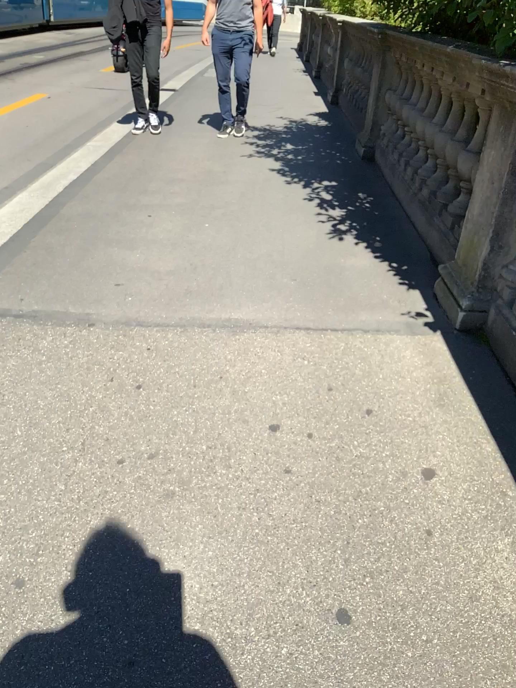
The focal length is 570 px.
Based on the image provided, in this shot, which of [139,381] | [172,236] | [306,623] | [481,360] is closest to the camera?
[306,623]

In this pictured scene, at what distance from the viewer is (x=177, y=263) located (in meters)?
3.12

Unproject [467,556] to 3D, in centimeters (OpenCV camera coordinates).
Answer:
(55, 57, 152)

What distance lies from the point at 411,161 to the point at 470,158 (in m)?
0.97

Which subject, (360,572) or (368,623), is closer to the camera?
(368,623)

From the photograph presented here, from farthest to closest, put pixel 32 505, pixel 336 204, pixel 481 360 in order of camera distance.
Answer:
pixel 336 204, pixel 481 360, pixel 32 505

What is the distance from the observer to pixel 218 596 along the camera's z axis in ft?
4.54

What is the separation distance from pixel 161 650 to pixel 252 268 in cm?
212

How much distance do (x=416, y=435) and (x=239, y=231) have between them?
2041 mm

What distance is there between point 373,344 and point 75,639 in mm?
1619

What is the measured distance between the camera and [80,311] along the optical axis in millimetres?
2578

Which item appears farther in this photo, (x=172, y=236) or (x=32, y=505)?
(x=172, y=236)

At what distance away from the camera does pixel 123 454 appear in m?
1.81

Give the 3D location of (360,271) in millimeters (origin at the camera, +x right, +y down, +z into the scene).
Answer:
(547, -382, 3107)

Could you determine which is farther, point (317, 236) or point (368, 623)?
point (317, 236)

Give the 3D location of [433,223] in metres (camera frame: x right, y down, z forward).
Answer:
(1.02, -0.70, 3.37)

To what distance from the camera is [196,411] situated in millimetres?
2012

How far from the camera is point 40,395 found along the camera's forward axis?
2.04 meters

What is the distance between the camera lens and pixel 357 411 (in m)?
2.05

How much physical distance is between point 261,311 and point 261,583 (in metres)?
1.43

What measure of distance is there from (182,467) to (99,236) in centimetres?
210

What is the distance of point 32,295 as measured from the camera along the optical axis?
2.72 m

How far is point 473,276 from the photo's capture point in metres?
2.53
